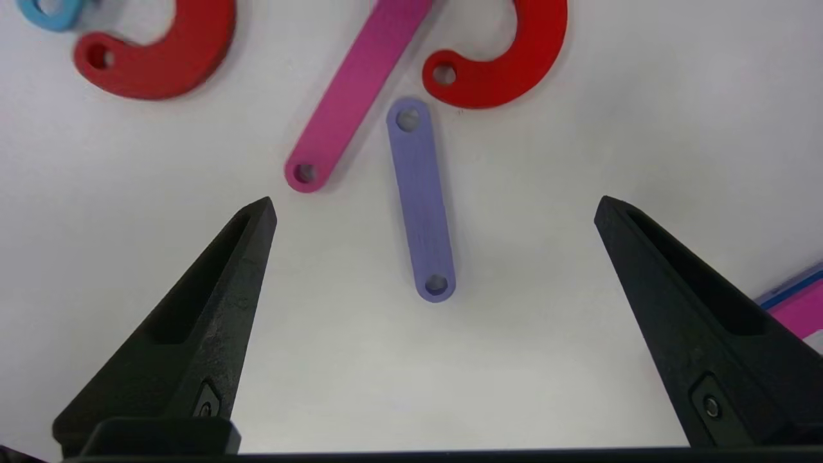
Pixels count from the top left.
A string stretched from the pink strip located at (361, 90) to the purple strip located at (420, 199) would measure 2.0 inches.
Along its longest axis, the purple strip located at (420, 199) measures 3.5 inches.
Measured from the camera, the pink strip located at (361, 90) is 6.6 inches away.
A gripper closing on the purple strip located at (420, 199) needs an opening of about 0.7 inches.
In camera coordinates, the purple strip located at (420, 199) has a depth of 6.9 inches.
